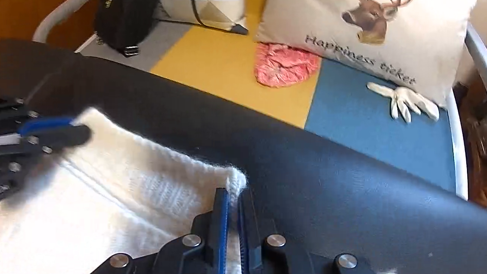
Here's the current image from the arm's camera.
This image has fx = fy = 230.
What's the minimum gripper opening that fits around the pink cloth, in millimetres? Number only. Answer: 137
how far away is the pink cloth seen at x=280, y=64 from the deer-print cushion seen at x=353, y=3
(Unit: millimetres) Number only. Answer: 213
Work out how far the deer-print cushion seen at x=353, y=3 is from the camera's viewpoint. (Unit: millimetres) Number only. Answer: 367
